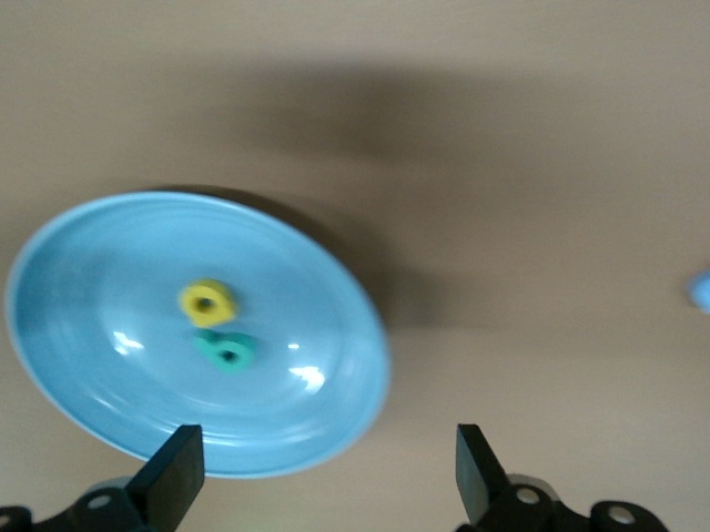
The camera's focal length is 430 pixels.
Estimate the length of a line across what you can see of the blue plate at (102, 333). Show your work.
True size: about 19.3 cm
Edge pixels: (8, 286), (388, 379)
Size in the image = sqrt((388 - 8)^2 + (379 - 286)^2) = 391 px
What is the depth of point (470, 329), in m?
0.247
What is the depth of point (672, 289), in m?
0.232
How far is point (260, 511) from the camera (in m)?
0.349
